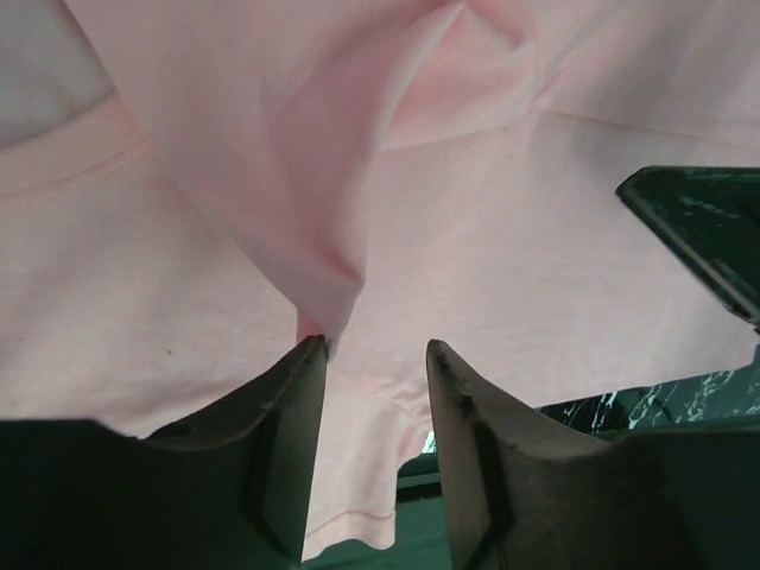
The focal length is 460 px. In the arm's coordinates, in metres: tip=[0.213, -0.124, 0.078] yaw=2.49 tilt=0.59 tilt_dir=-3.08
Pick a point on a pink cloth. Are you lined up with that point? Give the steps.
Pink cloth: pixel (423, 157)
Where the gripper would land: (333, 298)
Gap right in the picture ~ 0.055 m
Gap up in the picture ~ 0.043 m
Picture right, in the arm's axes = (cos(yaw), sin(yaw)) = (cos(2.49), sin(2.49)) = (-0.795, 0.606)
Picture up, in the arm's axes = (-sin(yaw), cos(yaw)) = (-0.606, -0.795)
Move = gap right * picture right + gap up * picture up = 0.055 * (-0.795, 0.606) + 0.043 * (-0.606, -0.795) = (-0.070, -0.001) m
New position = tip + move = (0.213, -0.124) + (-0.070, -0.001) = (0.143, -0.125) m
Distance to move = sqrt((-0.070)**2 + (-0.001)**2) = 0.070 m
Lined up (within 0.02 m)? 0.070 >= 0.02, so no
